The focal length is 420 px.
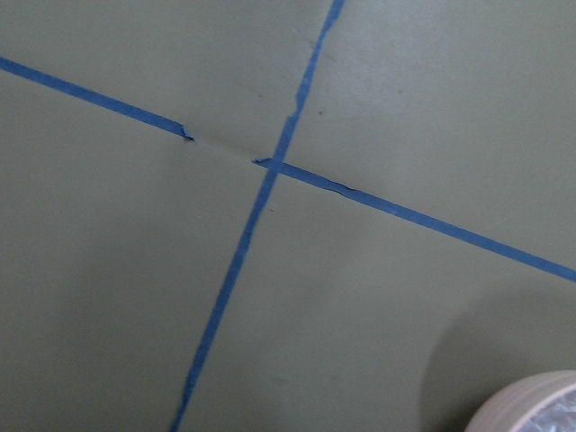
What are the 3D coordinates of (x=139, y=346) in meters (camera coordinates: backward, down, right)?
(-0.344, 0.110, -0.123)

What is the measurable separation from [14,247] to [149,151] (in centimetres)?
13.5

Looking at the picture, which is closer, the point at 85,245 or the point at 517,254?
the point at 85,245

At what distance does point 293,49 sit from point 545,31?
23.5cm

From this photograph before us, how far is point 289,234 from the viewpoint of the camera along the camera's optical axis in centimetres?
35.8

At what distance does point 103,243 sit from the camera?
34.6 cm

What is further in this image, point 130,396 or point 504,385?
point 504,385

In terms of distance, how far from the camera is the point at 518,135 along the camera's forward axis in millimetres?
376

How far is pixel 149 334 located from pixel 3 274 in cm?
12.9

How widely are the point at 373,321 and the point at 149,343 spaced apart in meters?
0.19

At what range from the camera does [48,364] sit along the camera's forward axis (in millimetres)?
339

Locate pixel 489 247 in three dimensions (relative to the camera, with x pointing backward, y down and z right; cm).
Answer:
(-37.0, 3.0, 17.8)

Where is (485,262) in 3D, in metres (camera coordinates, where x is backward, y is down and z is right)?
(-0.369, 0.042, 0.174)

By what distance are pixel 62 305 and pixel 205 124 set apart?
191 mm

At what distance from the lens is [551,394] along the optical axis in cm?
26.7

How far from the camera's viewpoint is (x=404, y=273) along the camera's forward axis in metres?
0.36

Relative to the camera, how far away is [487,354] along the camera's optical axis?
1.198 feet

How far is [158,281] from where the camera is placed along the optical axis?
0.35 m

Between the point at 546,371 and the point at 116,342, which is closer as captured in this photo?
the point at 116,342

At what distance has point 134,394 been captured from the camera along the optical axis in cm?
34.2

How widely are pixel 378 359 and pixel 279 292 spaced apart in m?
0.10
